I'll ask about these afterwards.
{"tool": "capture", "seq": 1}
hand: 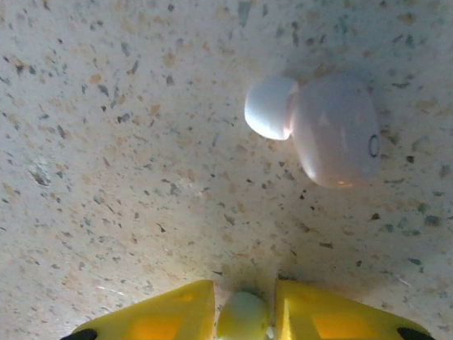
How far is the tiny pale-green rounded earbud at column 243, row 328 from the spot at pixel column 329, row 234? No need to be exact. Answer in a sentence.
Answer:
Measured point to point, the tiny pale-green rounded earbud at column 243, row 328 and the spot at pixel column 329, row 234 are 4 cm apart.
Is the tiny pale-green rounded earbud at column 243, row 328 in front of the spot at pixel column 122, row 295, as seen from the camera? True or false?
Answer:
True
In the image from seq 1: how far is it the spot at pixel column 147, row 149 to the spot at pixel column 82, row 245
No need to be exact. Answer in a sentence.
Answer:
The 3D distance between the spot at pixel column 147, row 149 and the spot at pixel column 82, row 245 comes to 5 cm.
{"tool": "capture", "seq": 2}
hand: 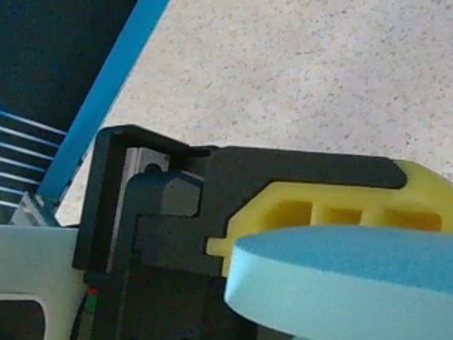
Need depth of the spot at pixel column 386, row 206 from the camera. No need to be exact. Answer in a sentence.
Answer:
Measured from the camera, the spot at pixel column 386, row 206 is 10 cm away.
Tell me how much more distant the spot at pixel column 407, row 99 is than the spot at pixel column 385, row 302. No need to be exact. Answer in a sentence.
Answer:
Along the optical axis, the spot at pixel column 407, row 99 is offset behind the spot at pixel column 385, row 302 by 37 cm.
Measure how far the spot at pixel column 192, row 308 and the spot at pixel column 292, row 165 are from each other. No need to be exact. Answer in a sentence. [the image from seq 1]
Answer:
The distance separating the spot at pixel column 192, row 308 and the spot at pixel column 292, row 165 is roughly 4 cm.
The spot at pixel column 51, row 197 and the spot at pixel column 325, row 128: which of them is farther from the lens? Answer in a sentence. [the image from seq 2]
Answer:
Ranking the spot at pixel column 51, row 197 and the spot at pixel column 325, row 128 by depth, the farther comes out as the spot at pixel column 51, row 197.
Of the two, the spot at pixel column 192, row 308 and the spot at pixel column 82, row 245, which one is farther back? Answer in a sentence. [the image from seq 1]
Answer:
Seen from the camera, of the spot at pixel column 192, row 308 and the spot at pixel column 82, row 245 the further one is the spot at pixel column 82, row 245.
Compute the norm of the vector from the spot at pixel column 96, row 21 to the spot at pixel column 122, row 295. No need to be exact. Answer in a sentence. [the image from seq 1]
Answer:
The spot at pixel column 96, row 21 and the spot at pixel column 122, row 295 are 9 cm apart.
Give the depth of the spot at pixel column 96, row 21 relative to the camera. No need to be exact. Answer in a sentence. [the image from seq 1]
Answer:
The z-distance from the camera to the spot at pixel column 96, row 21 is 7 cm.
